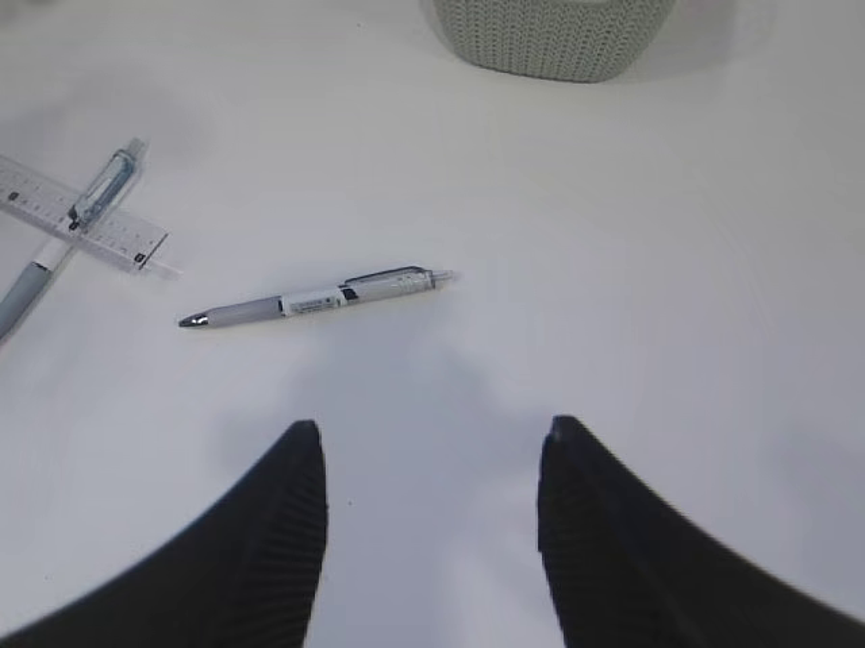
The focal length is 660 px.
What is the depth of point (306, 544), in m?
0.102
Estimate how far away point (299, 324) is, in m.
0.363
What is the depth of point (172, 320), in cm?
36.5
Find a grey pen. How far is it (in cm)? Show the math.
Position in the image: (410, 280)
Edge pixels: (180, 325), (449, 272)
Span in the image = √((449 − 180)² + (325 − 272)²) = 274 px
Actual span ≈ 14.8 cm
Depth = focal length × actual span ÷ span in the image = 660 × 14.8 ÷ 274 = 35.6 cm
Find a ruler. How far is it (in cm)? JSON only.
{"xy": [122, 239], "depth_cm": 38.2}
